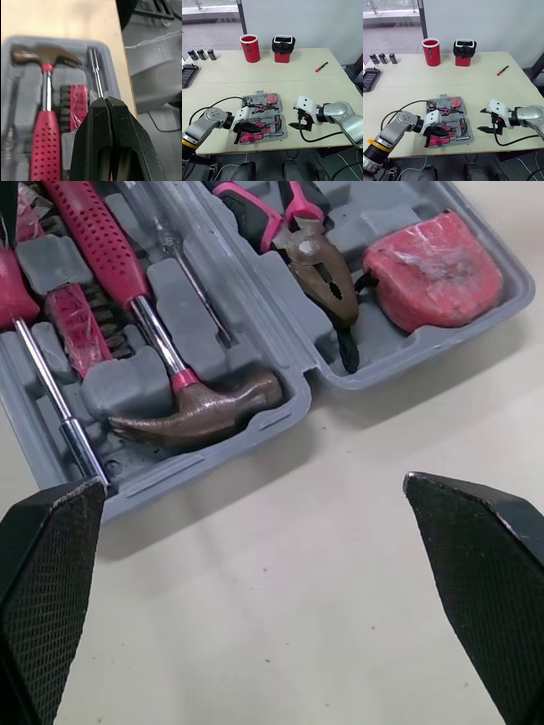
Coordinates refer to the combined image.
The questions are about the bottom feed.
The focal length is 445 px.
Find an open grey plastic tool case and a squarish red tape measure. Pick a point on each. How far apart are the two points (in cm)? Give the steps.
Open grey plastic tool case: at (126, 387), depth ≈ 18.7 cm
Squarish red tape measure: at (432, 271), depth ≈ 20.1 cm
Gap across the image ≈ 14.7 cm
Depth gap = 20.1 - 18.7 = 1.4 cm
Straight-line distance = √(gap across the image² + depth gap²) = √(14.7² + 1.4²) = 14.8 cm
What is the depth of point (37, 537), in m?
0.067
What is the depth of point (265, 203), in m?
0.232
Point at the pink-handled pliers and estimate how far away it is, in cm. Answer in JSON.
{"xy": [306, 249], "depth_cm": 21.3}
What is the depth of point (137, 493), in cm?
17.0
